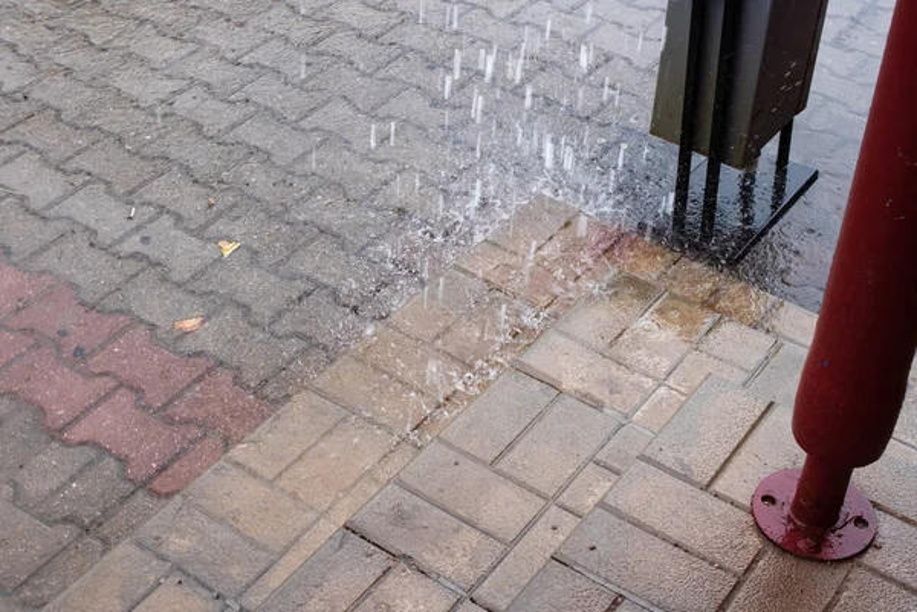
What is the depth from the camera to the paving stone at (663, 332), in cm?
391.2
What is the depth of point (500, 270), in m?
4.273
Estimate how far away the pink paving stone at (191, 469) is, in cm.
361.5
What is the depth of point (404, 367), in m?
3.918
